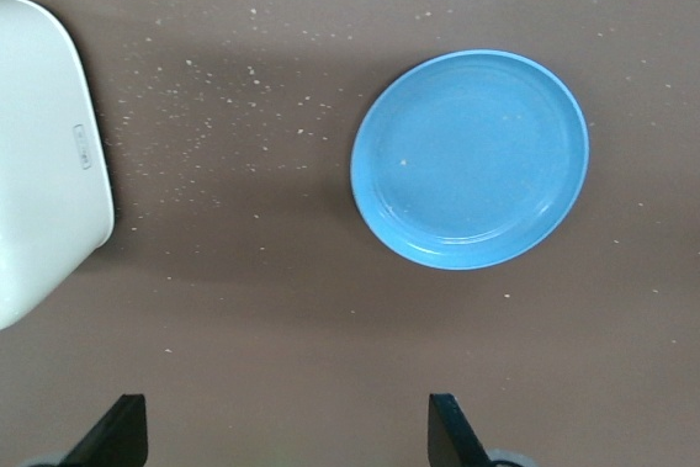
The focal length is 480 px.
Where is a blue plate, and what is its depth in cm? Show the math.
Pixel: (470, 159)
Edges: (385, 243), (553, 75)
Size in the image = sqrt((553 - 385)^2 + (243 - 75)^2) = 238 px
Physical size: about 19.6 cm
Distance from the camera = focal length * physical size / size in the image = 480 * 19.6 / 238 = 39.5 cm
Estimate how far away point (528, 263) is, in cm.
47.1
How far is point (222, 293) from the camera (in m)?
0.51
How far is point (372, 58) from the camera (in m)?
0.40
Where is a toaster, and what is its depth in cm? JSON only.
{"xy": [17, 200], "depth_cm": 32.2}
